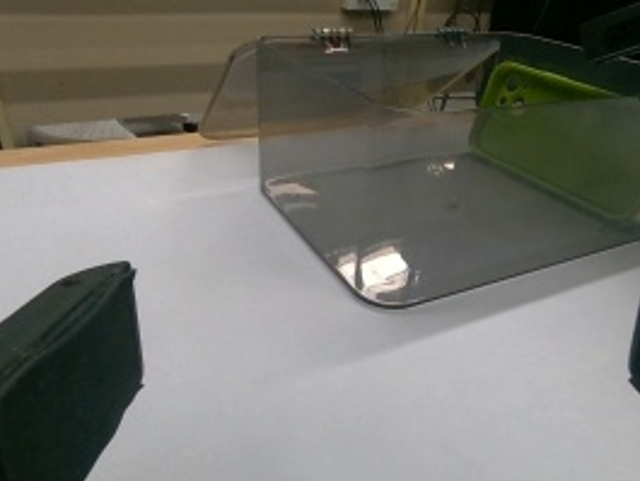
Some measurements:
> Depth estimate for the surface at (568, 281), please. Answer in a sentence.
The range from the camera to the surface at (568, 281) is 28.6 cm.
> quick check: the surface at (187, 68) or the box @ (397, 201) closer to cam? Answer in a sentence.
Of the surface at (187, 68) and the box @ (397, 201), the one in front from the camera's view is the box @ (397, 201).
> The surface at (206, 351) or the surface at (44, 54), which one's closer? Answer in a sentence.
In this photo, of the surface at (44, 54) and the surface at (206, 351), the one closer to the camera is the surface at (206, 351).
> Give the depth of the surface at (544, 303) relative to the camera. Tell me briefly.
The surface at (544, 303) is at a depth of 26.7 cm.
